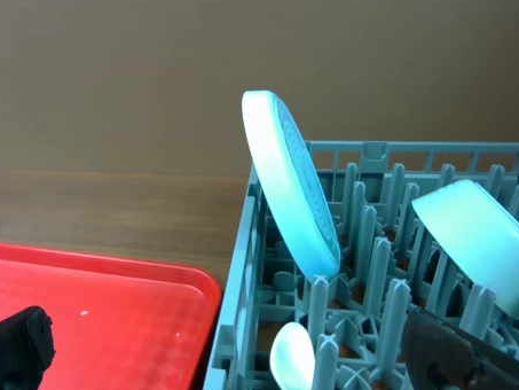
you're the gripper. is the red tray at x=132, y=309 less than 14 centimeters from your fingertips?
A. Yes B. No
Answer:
B.
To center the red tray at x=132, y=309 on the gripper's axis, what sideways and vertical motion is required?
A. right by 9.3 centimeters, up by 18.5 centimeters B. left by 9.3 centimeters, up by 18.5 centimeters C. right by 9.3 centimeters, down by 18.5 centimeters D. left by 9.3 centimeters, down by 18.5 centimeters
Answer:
D.
